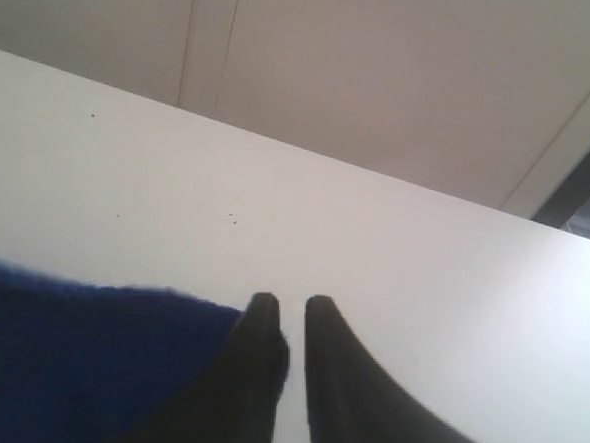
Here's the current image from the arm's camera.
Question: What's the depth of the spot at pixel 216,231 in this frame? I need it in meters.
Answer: 0.277 m

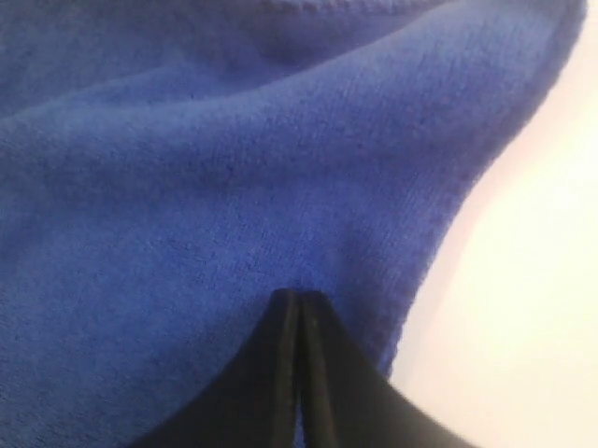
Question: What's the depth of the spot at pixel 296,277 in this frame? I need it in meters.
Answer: 0.118 m

